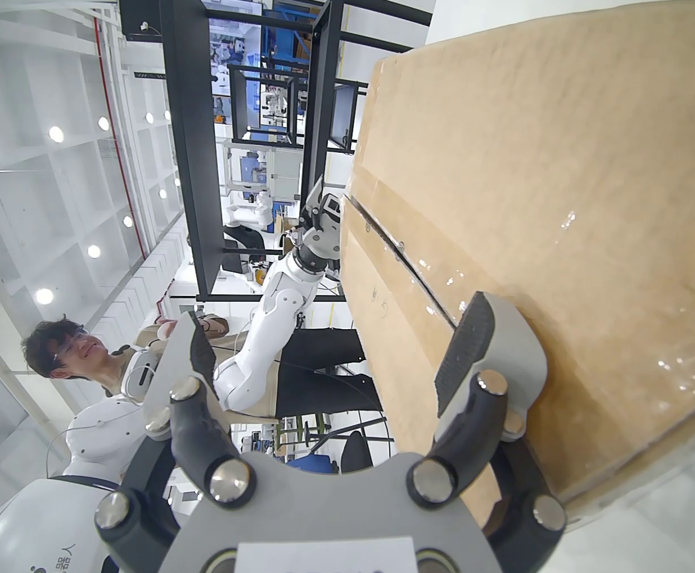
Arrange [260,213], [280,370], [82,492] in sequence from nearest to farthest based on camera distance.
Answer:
[82,492]
[280,370]
[260,213]

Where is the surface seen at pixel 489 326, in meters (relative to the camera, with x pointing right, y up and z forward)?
(0.042, -0.012, 0.079)

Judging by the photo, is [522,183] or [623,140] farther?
[522,183]

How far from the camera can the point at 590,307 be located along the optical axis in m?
0.069

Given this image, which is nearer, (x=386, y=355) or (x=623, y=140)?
(x=623, y=140)

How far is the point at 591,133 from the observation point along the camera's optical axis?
0.066m

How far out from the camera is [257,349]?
0.558 m

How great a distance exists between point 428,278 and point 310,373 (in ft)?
2.761

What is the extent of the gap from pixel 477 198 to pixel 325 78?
66.0 cm

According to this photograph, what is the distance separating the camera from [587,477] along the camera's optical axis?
68mm

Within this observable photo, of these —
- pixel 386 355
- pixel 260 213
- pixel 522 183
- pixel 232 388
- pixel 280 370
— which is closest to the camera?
pixel 522 183

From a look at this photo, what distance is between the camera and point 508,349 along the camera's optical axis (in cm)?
7.5

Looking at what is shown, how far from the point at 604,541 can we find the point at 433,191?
0.303m

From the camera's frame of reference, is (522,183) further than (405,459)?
Yes

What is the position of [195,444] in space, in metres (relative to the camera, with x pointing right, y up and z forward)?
(-0.035, -0.037, 0.062)

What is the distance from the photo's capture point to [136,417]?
47.6 cm

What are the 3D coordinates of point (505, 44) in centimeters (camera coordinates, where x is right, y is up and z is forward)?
(5.9, 9.0, 9.1)

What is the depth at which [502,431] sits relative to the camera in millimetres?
65

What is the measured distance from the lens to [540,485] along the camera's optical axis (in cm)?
6.4

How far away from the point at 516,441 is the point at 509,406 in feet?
0.034

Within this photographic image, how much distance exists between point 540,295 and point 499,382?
33 mm

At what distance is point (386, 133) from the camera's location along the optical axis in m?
0.194

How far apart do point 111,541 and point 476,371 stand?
8.9 cm
